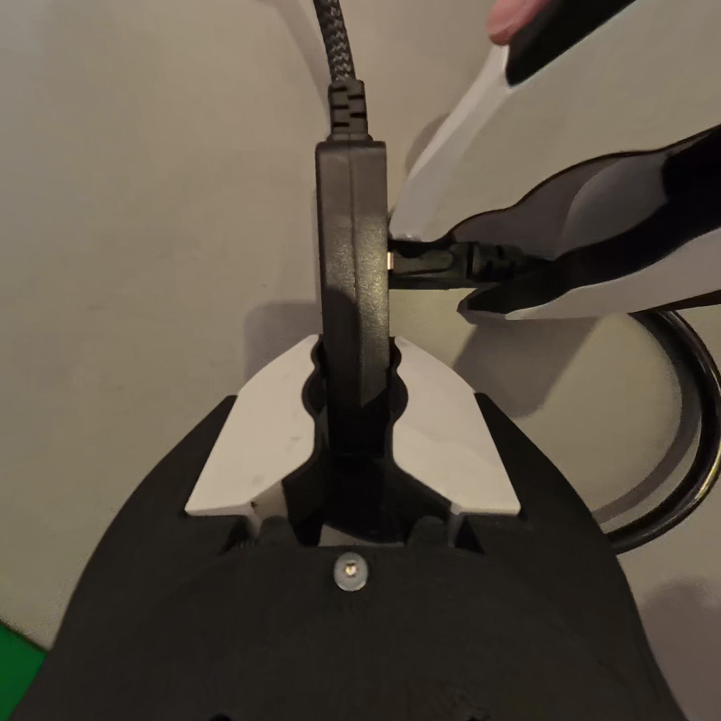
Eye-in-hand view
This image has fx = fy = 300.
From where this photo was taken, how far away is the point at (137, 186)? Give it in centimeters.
Looks like 14.0 centimeters.
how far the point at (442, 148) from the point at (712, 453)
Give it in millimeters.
approx 180 millimeters
